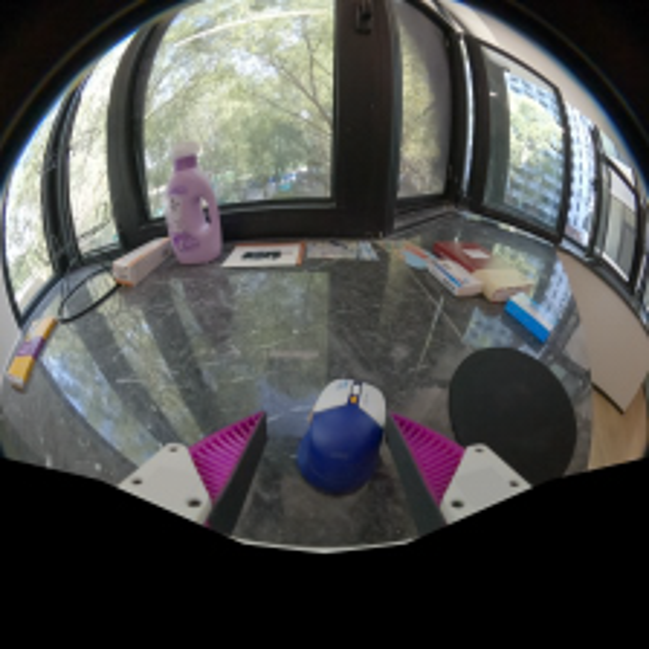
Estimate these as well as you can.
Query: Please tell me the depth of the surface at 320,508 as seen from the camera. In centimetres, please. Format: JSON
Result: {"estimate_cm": 16}
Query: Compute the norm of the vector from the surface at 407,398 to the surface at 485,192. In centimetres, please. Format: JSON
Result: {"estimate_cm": 115}
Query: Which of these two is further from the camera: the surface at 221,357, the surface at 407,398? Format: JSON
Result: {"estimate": "surface at 221,357"}
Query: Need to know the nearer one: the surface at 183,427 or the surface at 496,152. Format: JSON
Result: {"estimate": "surface at 183,427"}
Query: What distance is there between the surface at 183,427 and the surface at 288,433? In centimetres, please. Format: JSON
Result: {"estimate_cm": 11}
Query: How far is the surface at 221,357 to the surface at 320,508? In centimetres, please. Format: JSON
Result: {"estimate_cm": 20}
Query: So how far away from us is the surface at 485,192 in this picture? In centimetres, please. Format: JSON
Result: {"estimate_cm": 89}
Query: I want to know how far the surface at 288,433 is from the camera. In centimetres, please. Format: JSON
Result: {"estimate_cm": 22}
